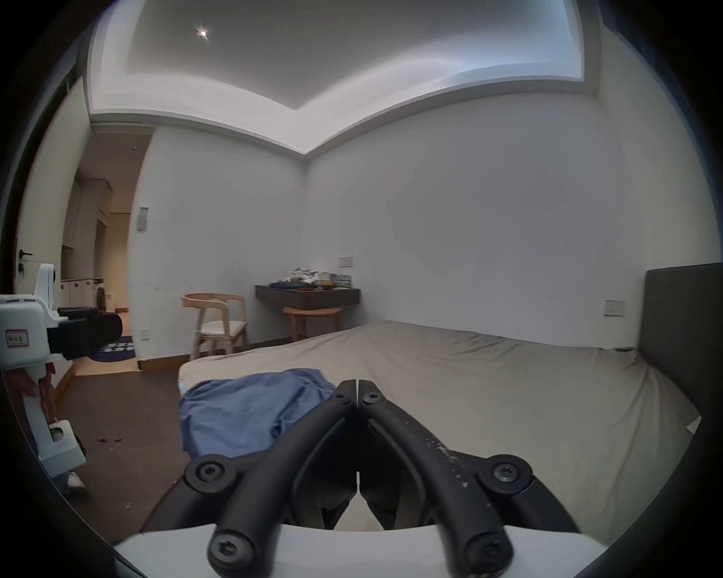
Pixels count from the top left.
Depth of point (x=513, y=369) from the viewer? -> 28.9 in
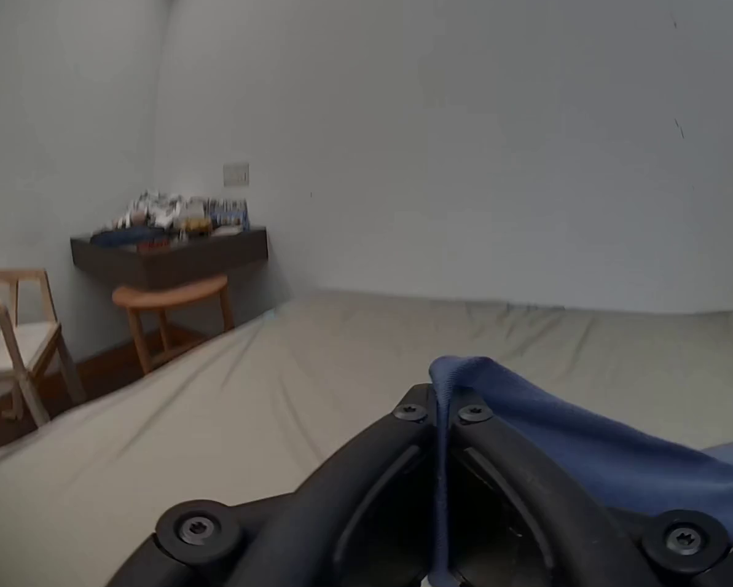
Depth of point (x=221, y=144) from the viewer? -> 60.4 in
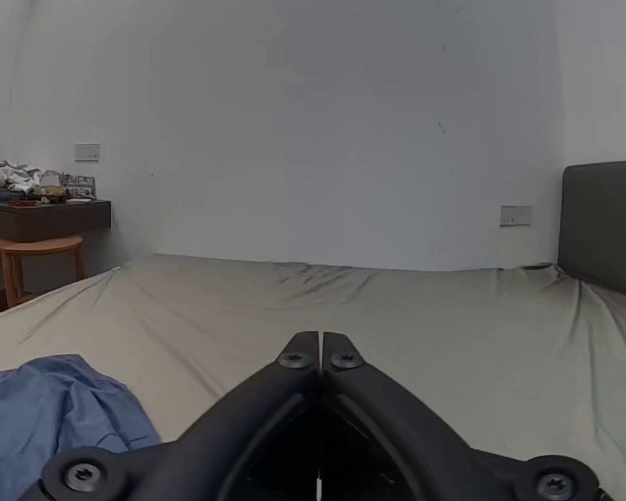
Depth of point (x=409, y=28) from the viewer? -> 52.4 in
